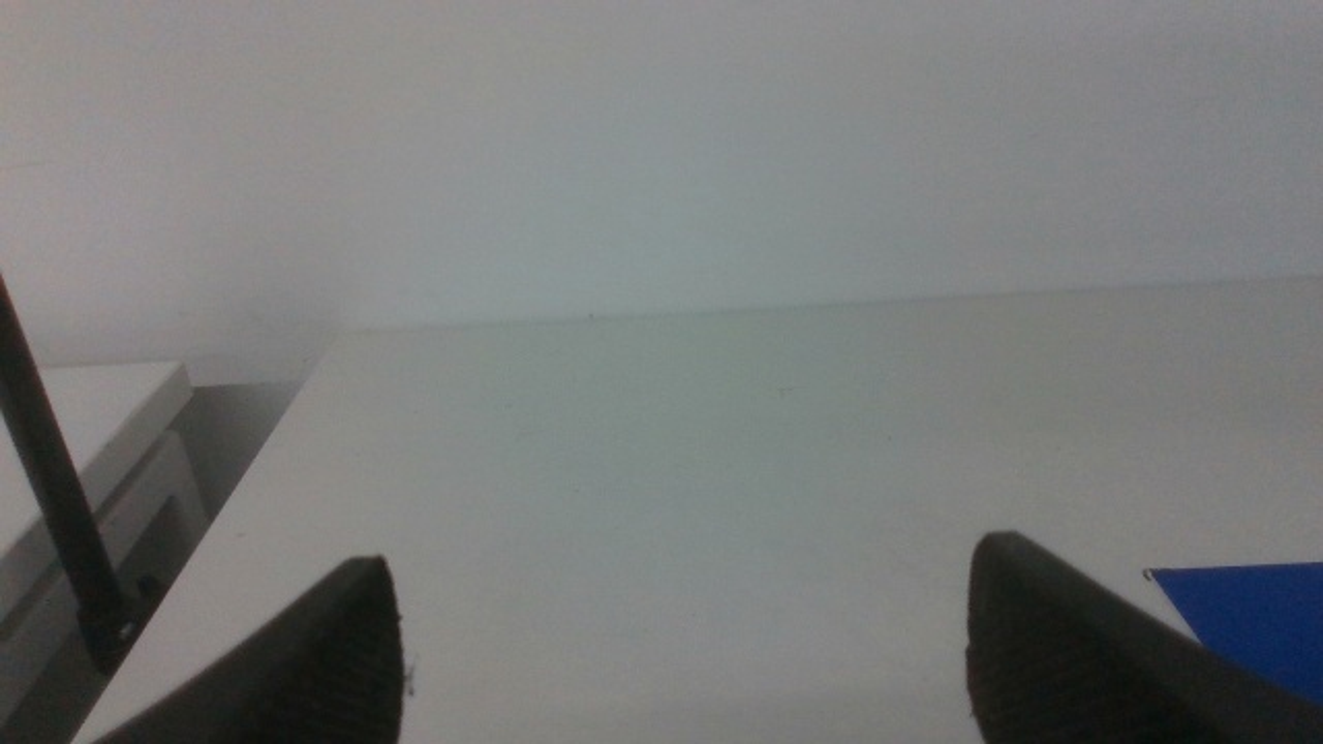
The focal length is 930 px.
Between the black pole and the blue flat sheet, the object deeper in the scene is the black pole.
